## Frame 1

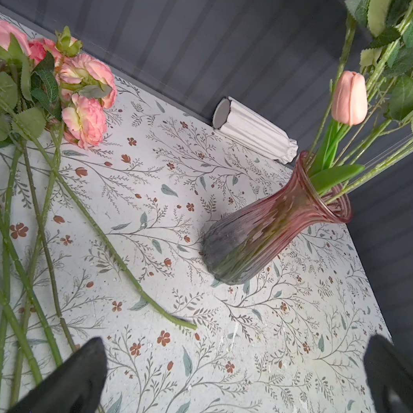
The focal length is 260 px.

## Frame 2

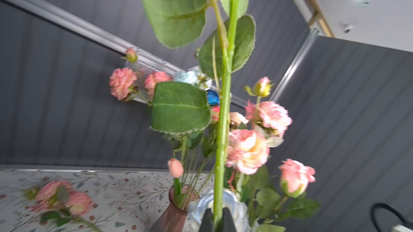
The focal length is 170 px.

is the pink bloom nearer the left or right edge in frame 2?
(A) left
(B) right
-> A
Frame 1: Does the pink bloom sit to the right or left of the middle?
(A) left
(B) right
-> A
